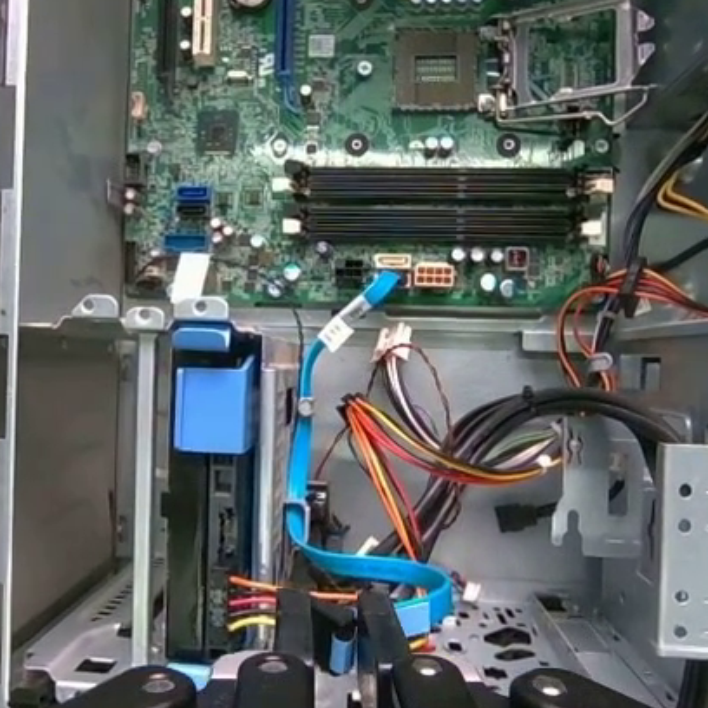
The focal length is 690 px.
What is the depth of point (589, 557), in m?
0.34
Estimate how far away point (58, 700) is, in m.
0.22
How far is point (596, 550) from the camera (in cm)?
29.1
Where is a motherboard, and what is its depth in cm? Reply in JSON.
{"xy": [356, 106], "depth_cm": 34.5}
